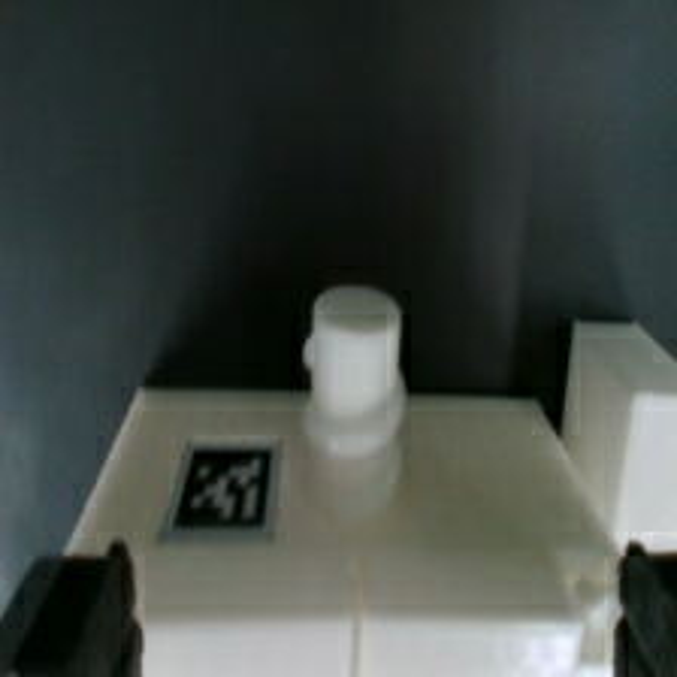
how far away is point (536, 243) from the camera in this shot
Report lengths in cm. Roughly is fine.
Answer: 14
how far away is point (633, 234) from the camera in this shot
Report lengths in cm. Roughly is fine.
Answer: 14
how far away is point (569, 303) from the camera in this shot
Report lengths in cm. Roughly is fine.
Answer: 14
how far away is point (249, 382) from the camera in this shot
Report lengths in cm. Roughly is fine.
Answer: 14
